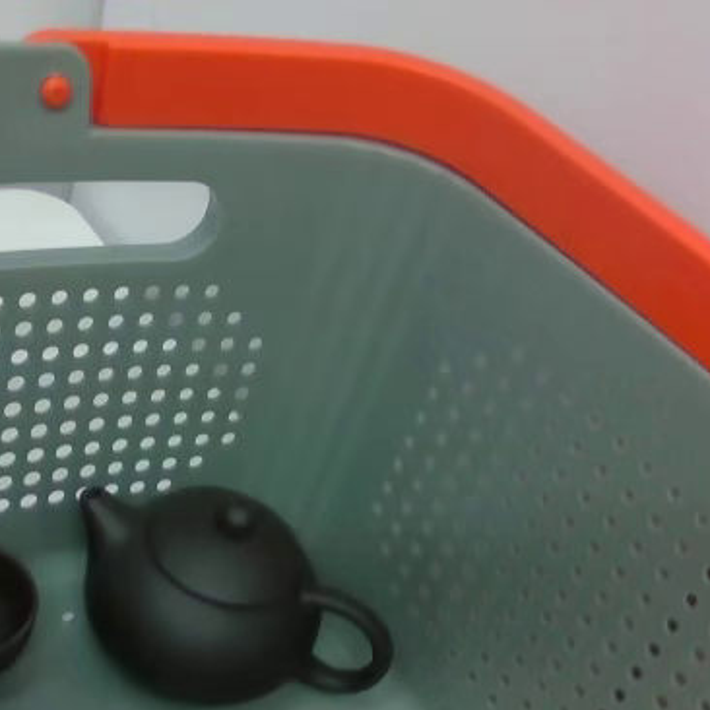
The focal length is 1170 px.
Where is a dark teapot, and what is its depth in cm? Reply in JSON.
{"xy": [206, 602], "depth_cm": 37.7}
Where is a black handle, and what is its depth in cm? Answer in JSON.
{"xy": [319, 674], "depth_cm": 41.4}
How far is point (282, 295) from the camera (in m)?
0.385
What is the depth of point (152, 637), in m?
0.380
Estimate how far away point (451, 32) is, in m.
0.420
